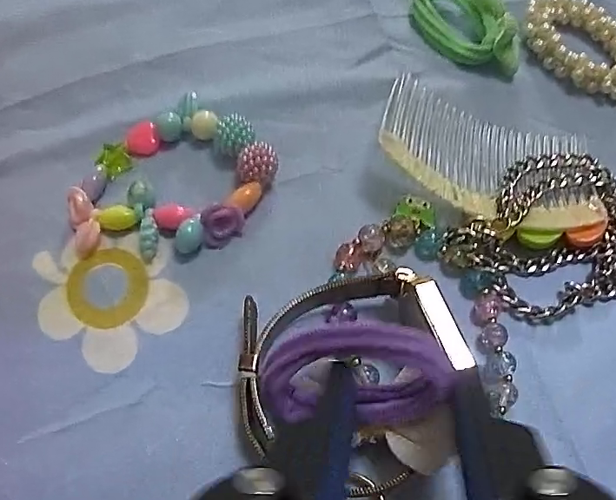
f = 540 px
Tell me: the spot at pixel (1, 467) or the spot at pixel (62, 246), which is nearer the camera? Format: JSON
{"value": "spot at pixel (1, 467)"}
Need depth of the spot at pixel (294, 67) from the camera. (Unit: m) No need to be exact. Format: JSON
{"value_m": 0.19}
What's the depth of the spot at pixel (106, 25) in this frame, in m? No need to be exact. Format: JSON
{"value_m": 0.20}
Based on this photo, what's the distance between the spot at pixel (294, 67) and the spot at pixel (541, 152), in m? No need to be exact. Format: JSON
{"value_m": 0.10}
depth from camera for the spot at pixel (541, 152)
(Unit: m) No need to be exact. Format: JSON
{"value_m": 0.18}
